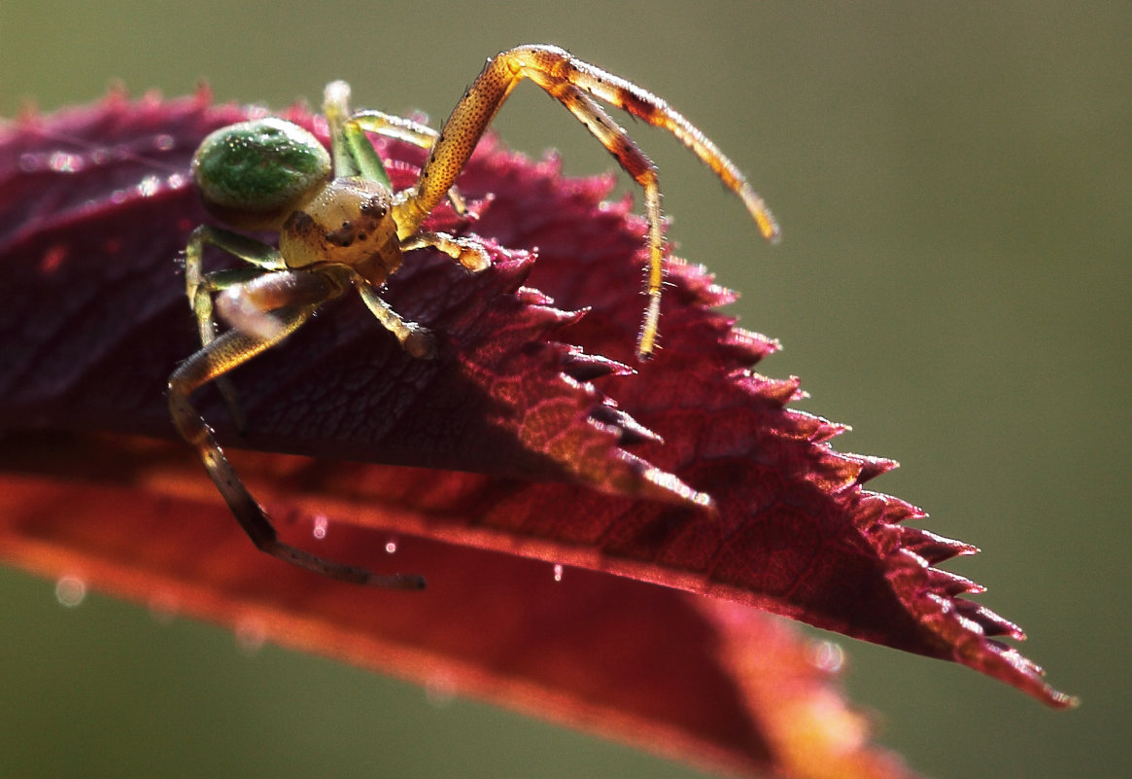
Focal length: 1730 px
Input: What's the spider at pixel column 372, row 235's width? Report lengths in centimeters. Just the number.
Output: 1.1
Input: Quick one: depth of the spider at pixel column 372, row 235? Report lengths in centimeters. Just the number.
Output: 3.5
